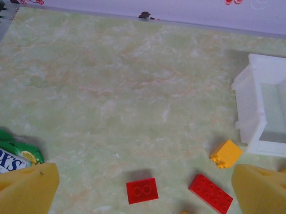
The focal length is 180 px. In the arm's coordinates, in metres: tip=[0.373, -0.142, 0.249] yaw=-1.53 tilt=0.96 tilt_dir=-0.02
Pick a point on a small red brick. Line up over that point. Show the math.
Small red brick: at (142, 190)
Going straight down, the gripper lands at: (133, 180)
Gap right in the picture ≈ 0.013 m
Gap up in the picture ≈ -0.016 m
Picture right, in the arm's axes = (cos(yaw), sin(yaw)) = (cos(-1.53), sin(-1.53)) = (0.041, -0.999)
Picture up, in the arm's axes = (-sin(yaw), cos(yaw)) = (0.999, 0.041)
Move = gap right · picture right + gap up · picture up = 0.013 · (0.041, -0.999) + (-0.016) · (0.999, 0.041) = (-0.015, -0.014) m
New position = tip + move = (0.373, -0.142) + (-0.015, -0.014) = (0.358, -0.156) m
Length of the move = √((-0.015)² + (-0.014)²) = 0.021 m
Already lined up (within 0.02 m)? 0.021 ≥ 0.02, so no
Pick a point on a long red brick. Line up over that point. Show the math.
Long red brick: at (209, 193)
Going straight down, the gripper lands at: (133, 180)
Gap right in the picture ≈ 0.125 m
Gap up in the picture ≈ -0.018 m
Picture right, in the arm's axes = (cos(yaw), sin(yaw)) = (cos(-1.53), sin(-1.53)) = (0.041, -0.999)
Picture up, in the arm's axes = (-sin(yaw), cos(yaw)) = (0.999, 0.041)
Move = gap right · picture right + gap up · picture up = 0.125 · (0.041, -0.999) + (-0.018) · (0.999, 0.041) = (-0.013, -0.126) m
New position = tip + move = (0.373, -0.142) + (-0.013, -0.126) = (0.360, -0.268) m
Length of the move = √((-0.013)² + (-0.126)²) = 0.127 m
Already lined up (within 0.02 m)? 0.127 ≥ 0.02, so no
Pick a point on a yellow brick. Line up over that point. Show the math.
Yellow brick: at (226, 153)
Going straight down, the gripper lands at: (133, 180)
Gap right in the picture ≈ 0.158 m
Gap up in the picture ≈ 0.044 m
Picture right, in the arm's axes = (cos(yaw), sin(yaw)) = (cos(-1.53), sin(-1.53)) = (0.041, -0.999)
Picture up, in the arm's axes = (-sin(yaw), cos(yaw)) = (0.999, 0.041)
Move = gap right · picture right + gap up · picture up = 0.158 · (0.041, -0.999) + 0.044 · (0.999, 0.041) = (0.050, -0.156) m
New position = tip + move = (0.373, -0.142) + (0.050, -0.156) = (0.423, -0.298) m
Length of the move = √(0.050² + (-0.156)²) = 0.164 m
Already lined up (within 0.02 m)? 0.164 ≥ 0.02, so no
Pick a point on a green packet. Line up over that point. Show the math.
Green packet: at (17, 153)
Going straight down, the gripper lands at: (133, 180)
Gap right in the picture ≈ -0.200 m
Gap up in the picture ≈ 0.037 m
Picture right, in the arm's axes = (cos(yaw), sin(yaw)) = (cos(-1.53), sin(-1.53)) = (0.041, -0.999)
Picture up, in the arm's axes = (-sin(yaw), cos(yaw)) = (0.999, 0.041)
Move = gap right · picture right + gap up · picture up = -0.200 · (0.041, -0.999) + 0.037 · (0.999, 0.041) = (0.029, 0.201) m
New position = tip + move = (0.373, -0.142) + (0.029, 0.201) = (0.402, 0.059) m
Length of the move = √(0.029² + 0.201²) = 0.203 m
Already lined up (within 0.02 m)? 0.203 ≥ 0.02, so no
